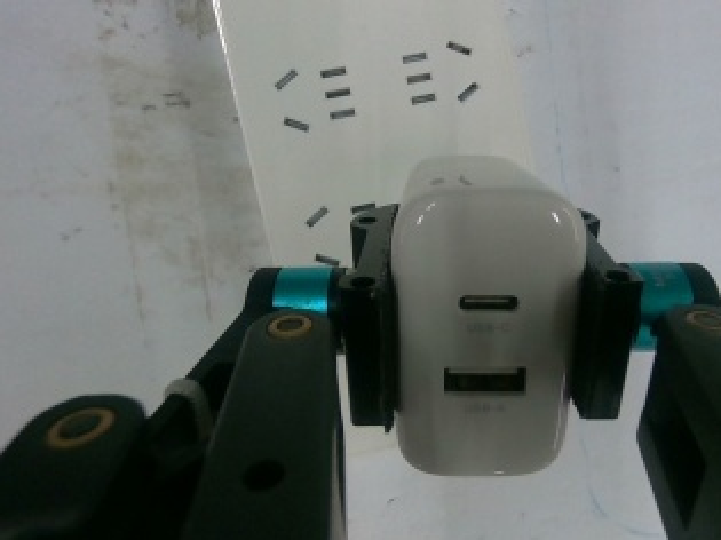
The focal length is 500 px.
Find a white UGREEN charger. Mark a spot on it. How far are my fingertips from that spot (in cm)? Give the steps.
Where the fingertips would meet: at (469, 303), depth ≈ 11.2 cm
White UGREEN charger: at (488, 232), depth ≈ 8.2 cm
Ahead = object depth − fingertip depth = 8.2 − 11.2 = -3.0 cm
Right of the fingertips ≈ 0.1 cm
Down from the fingertips ≈ -1.3 cm
Total distance = √(ahead² + right² + down²) = √((-3.0)² + 0.1² + (-1.3)²) = 3.3 cm
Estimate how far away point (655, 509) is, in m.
0.201
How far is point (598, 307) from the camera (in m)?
0.081
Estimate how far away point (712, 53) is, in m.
0.194
